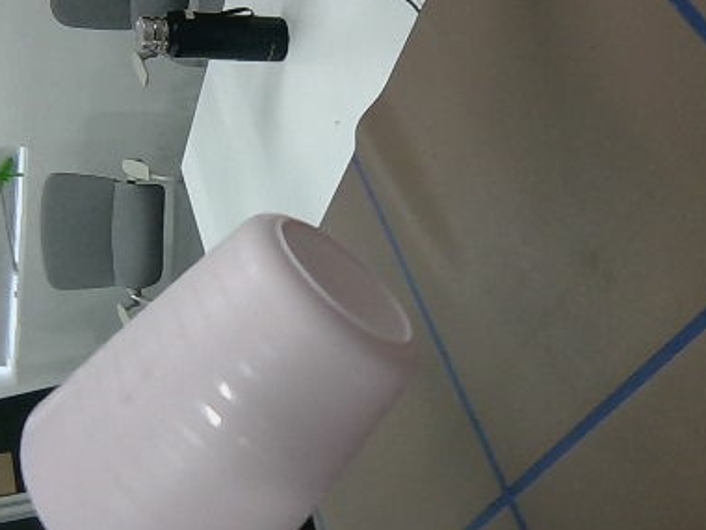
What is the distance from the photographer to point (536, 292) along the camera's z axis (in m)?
0.69

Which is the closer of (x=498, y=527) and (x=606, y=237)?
(x=606, y=237)

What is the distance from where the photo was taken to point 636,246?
1.926ft

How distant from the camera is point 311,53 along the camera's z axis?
1270 millimetres

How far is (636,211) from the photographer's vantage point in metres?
0.58

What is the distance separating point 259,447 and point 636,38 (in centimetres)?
44.5

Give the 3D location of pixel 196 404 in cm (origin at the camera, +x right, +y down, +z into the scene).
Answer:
(-4.2, 3.8, 23.4)

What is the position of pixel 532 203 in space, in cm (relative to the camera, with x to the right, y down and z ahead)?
(14.3, -4.9, 68.2)

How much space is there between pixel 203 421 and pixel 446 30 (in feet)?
1.98

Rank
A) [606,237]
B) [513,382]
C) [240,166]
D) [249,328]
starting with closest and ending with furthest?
[249,328] → [606,237] → [513,382] → [240,166]

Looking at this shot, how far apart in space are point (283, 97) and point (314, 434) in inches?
46.49

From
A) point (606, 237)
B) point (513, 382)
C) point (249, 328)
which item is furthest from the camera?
point (513, 382)

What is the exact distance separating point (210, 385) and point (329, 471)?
4.6 cm

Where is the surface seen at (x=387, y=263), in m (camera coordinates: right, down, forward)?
(0.036, -0.002, 0.900)

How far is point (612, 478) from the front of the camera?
631mm

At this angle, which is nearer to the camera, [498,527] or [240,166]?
[498,527]

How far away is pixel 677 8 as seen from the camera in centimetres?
53.7

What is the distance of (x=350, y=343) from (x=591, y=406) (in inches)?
17.65

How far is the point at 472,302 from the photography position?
76.8 centimetres

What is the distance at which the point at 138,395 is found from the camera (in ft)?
0.79

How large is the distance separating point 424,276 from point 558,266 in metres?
0.20

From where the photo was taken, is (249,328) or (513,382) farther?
(513,382)

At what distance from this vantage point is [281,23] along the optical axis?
133.4cm
